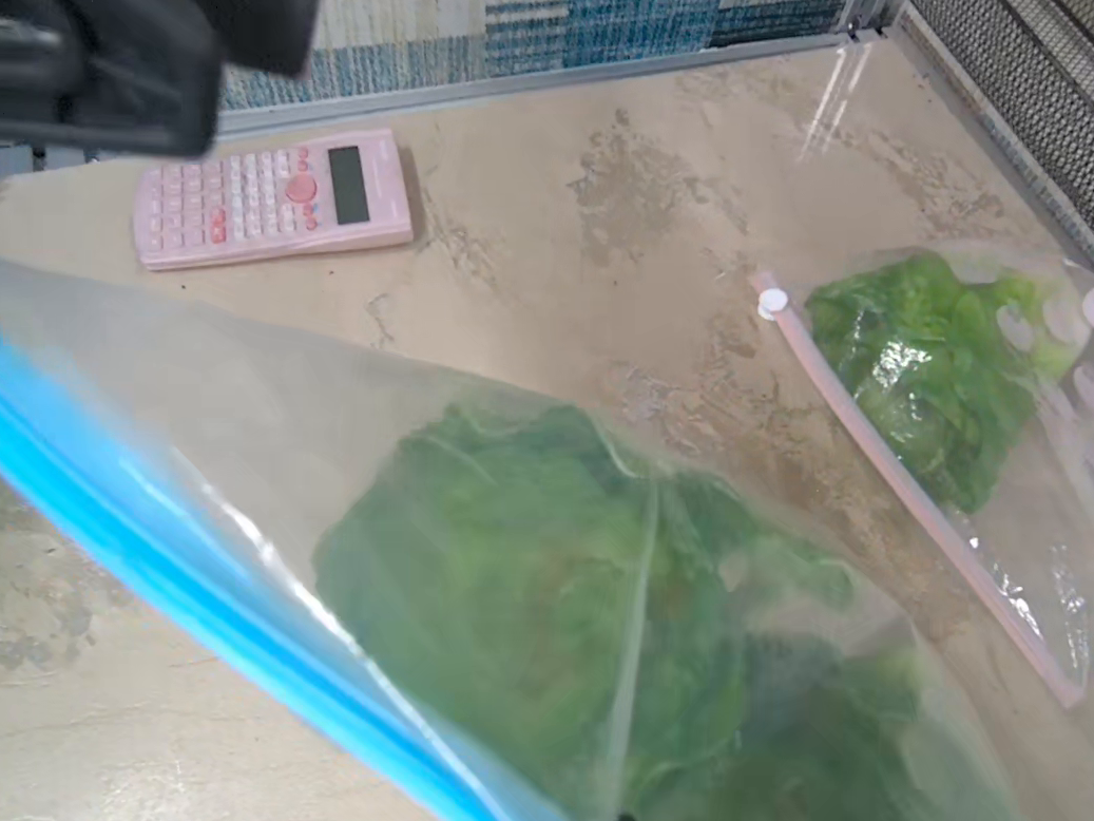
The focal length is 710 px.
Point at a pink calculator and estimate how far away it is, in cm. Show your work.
Pixel: (272, 201)
Endpoints: (131, 223), (409, 183)
Apparent size = √((409 - 131)² + (223 - 183)²) = 281 px
True size ≈ 16.1 cm
Depth = focal length · true size / apparent size = 710 · 16.1 / 281 = 40.7 cm
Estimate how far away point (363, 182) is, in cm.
44.0
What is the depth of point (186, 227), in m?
0.417
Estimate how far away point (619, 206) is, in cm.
48.4
